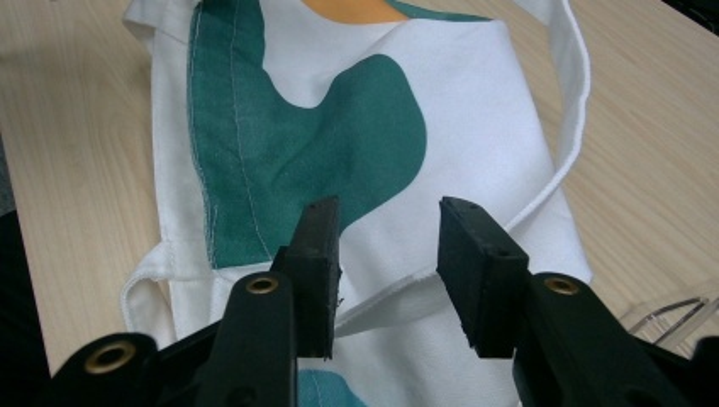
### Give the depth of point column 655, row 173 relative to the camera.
0.274 metres.

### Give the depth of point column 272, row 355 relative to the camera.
0.053 metres.

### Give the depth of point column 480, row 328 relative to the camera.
0.076 metres.

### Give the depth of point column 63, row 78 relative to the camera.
0.278 metres.

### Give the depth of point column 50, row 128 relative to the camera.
0.255 metres.

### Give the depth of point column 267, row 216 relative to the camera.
0.208 metres.

